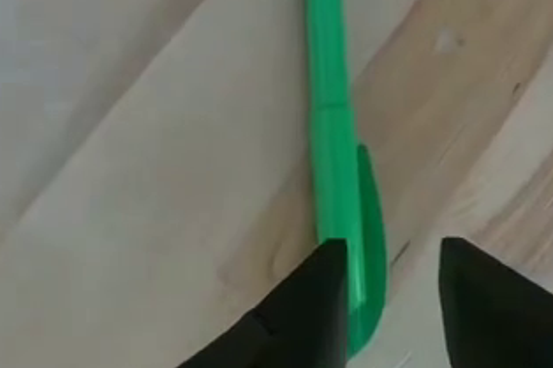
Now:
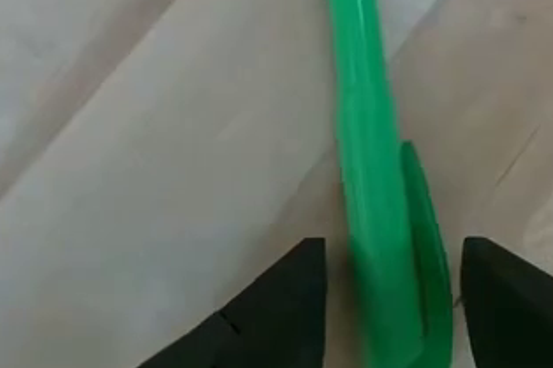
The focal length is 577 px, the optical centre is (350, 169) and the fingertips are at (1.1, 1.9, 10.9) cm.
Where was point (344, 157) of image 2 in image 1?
[315, 160]
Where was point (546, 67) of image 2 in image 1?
[474, 81]
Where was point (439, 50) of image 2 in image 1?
[396, 66]
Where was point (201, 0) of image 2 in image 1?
[218, 14]
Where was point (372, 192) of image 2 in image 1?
[336, 188]
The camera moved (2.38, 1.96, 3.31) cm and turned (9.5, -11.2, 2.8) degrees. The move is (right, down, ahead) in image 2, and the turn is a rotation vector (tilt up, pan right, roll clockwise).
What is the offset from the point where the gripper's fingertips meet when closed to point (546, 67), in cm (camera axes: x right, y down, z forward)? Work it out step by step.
In image 1: (474, 81)
Lens distortion: small
Without the rotation = (474, 81) rotated by (-9.5, 11.2, -2.8) degrees = (594, 166)
Parallax in y = 166 - 67 = 99 px
Pixels from centre = 166 - 169 = -3 px
Depth = (focal length × move down - pixels from centre × move ahead) / parallax = (577 × 1.96 - (-3) × 3.31) / 99 = (1130.92 - (-9.93)) / 99 = 1140.85 / 99 = 11.5 cm
Right of the camera = (x - centre x) × depth / focal length = (546 - 350) × 11.5 / 577 = 3.9 cm
Down from the camera = (y - centre y) × depth / focal length = (67 - 169) × 11.5 / 577 = -2.0 cm
Offset = (right, down, depth) - fingertips = (3.9, -2.0, 11.5) - (1.1, 1.9, 10.9) = (2.8, -3.9, 0.6) cm
Is that point where the fingertips would close? no
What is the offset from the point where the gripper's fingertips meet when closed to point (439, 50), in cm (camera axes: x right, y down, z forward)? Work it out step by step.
In image 1: (396, 66)
Lens distortion: small
Without the rotation = (396, 66) rotated by (-9.5, 11.2, -2.8) degrees = (508, 156)
Parallax in y = 156 - 50 = 106 px
Pixels from centre = 156 - 169 = -13 px
Depth = (focal length × move down - pixels from centre × move ahead) / parallax = (577 × 1.96 - (-13) × 3.31) / 106 = (1130.92 - (-43.03)) / 106 = 1173.95 / 106 = 11.1 cm
Right of the camera = (x - centre x) × depth / focal length = (439 - 350) × 11.1 / 577 = 1.7 cm
Down from the camera = (y - centre y) × depth / focal length = (50 - 169) × 11.1 / 577 = -2.3 cm
Offset = (right, down, depth) - fingertips = (1.7, -2.3, 11.1) - (1.1, 1.9, 10.9) = (0.6, -4.2, 0.2) cm
Is that point where the fingertips would close? no
